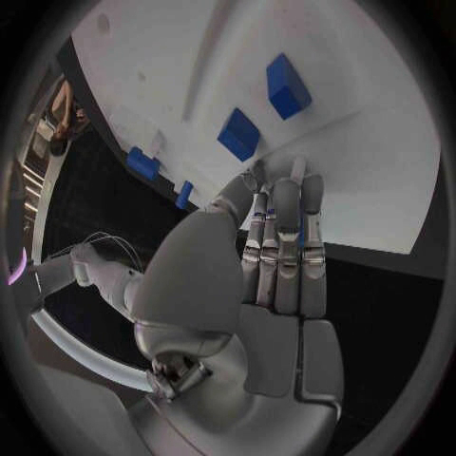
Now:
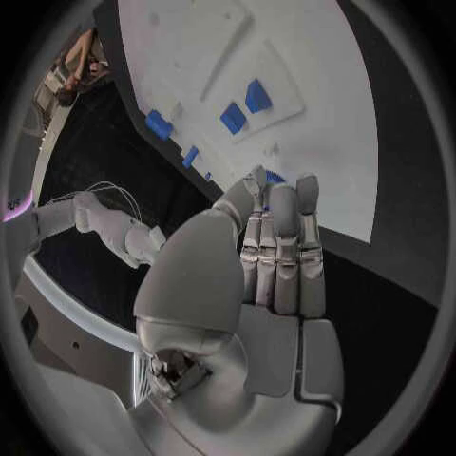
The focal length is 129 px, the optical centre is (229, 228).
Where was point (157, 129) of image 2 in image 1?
[140, 168]
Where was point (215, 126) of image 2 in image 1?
[212, 152]
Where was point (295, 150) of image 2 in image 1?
[335, 169]
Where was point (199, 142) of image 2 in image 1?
[192, 176]
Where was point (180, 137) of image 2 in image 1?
[170, 172]
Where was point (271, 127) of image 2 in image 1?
[300, 140]
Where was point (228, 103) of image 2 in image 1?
[228, 113]
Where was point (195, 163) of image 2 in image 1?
[192, 198]
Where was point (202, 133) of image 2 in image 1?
[195, 164]
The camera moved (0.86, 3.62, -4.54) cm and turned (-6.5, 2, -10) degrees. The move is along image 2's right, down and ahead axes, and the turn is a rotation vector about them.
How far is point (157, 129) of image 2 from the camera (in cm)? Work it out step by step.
Match in image 1: (140, 168)
Lens distortion: too large to triangulate
Estimated depth ≈ 22.1 cm
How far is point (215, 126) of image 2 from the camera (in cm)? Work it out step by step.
Match in image 1: (212, 152)
Lens distortion: too large to triangulate
Estimated depth ≈ 15.9 cm
